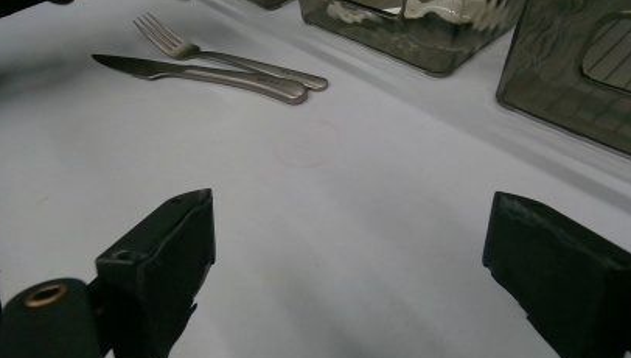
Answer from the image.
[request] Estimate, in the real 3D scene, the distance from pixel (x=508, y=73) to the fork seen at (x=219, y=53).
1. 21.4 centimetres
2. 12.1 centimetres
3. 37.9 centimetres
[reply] 1
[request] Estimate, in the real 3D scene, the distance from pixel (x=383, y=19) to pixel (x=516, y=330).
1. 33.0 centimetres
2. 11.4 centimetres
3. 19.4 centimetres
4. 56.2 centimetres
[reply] 3
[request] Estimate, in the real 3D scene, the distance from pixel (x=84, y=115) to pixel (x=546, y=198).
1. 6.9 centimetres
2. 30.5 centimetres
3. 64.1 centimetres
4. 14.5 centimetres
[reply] 2
